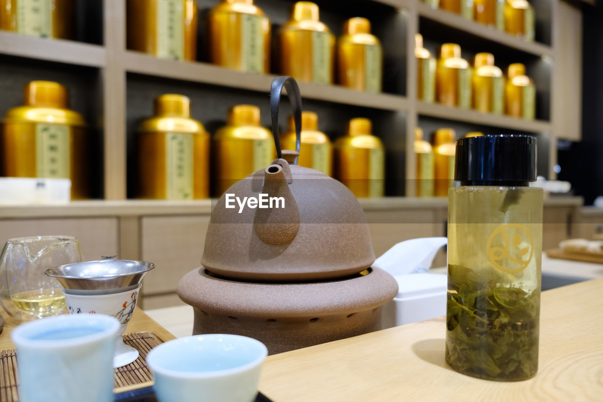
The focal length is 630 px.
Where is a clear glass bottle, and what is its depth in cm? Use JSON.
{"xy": [494, 258], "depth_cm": 46.9}
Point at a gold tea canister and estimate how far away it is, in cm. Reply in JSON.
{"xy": [172, 152], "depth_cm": 126.6}
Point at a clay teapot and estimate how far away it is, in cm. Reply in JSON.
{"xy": [286, 255], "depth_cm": 56.1}
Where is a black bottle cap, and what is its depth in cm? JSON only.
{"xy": [495, 160], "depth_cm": 46.6}
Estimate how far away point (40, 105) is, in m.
1.14
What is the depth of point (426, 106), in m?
1.82
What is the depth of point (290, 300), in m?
0.54
